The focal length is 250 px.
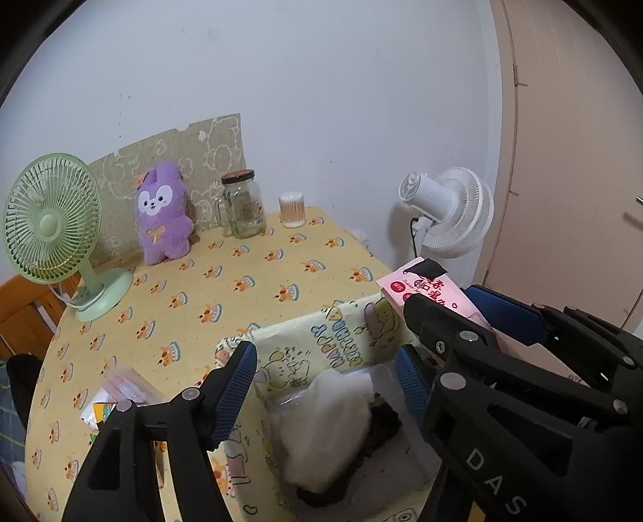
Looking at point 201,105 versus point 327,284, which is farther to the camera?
point 201,105

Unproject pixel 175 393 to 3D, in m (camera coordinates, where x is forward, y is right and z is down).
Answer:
(0.225, -0.171, 0.130)

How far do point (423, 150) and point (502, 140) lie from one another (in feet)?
1.580

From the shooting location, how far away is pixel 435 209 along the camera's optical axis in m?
0.617

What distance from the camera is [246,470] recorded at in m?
0.094

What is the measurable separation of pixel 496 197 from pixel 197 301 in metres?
1.219

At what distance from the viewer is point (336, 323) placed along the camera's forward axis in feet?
0.614

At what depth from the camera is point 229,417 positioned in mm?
77

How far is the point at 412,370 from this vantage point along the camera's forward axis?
85 millimetres

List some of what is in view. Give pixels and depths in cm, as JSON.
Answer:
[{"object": "table", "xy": [249, 281], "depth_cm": 39.2}]

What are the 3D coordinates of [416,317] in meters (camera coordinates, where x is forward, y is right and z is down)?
(0.111, 0.044, 0.018)

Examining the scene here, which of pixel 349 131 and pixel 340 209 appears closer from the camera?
pixel 349 131

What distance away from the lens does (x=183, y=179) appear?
0.495m

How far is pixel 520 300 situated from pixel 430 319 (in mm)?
1219

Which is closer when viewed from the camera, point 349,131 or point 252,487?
point 252,487

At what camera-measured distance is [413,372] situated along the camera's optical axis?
8.3cm

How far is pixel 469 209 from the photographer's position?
1.865 ft

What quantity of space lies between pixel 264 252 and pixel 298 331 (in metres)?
0.317
